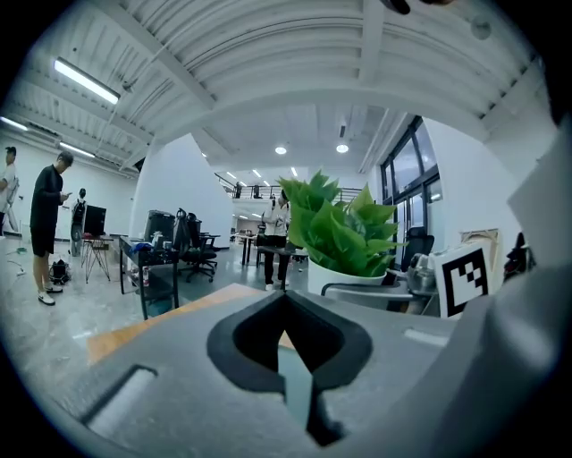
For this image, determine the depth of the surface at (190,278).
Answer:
Approximately 191 cm
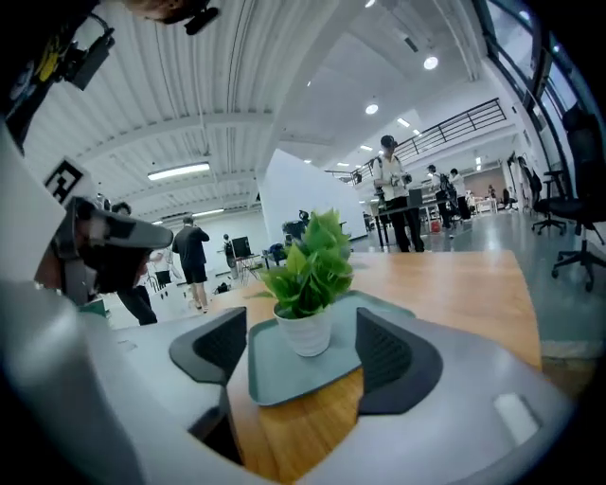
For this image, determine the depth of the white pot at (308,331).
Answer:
Approximately 21 cm
